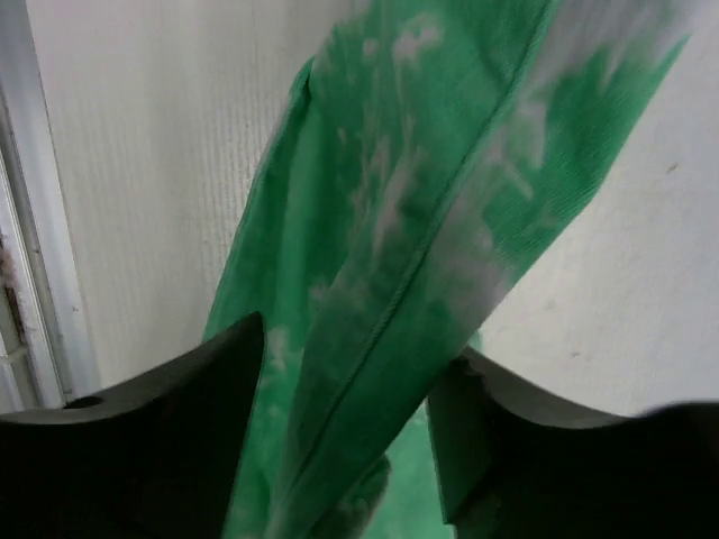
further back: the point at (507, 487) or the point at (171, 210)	the point at (171, 210)
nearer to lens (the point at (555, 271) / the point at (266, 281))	the point at (266, 281)
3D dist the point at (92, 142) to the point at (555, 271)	21 cm
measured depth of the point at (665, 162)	18 cm
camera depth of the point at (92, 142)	19 cm
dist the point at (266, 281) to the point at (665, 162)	17 cm
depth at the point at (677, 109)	18 cm
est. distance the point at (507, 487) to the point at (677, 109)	18 cm
